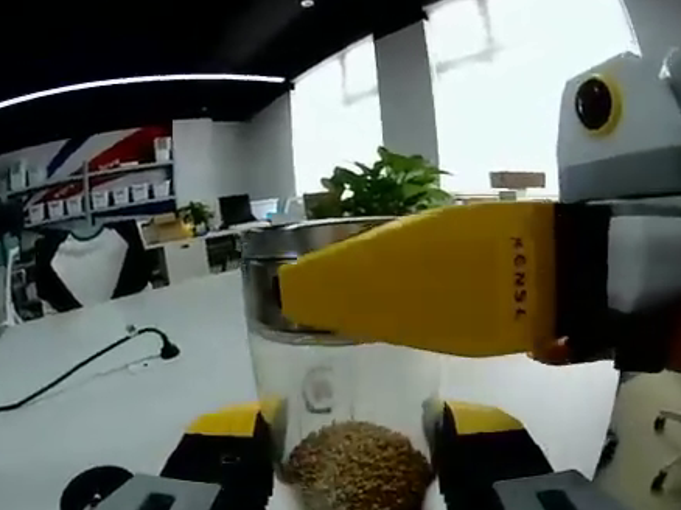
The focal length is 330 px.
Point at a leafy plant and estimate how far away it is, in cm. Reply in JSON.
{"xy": [400, 185], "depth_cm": 86.6}
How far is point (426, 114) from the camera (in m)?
2.589
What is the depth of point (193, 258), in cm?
263.5
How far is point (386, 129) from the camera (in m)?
2.956
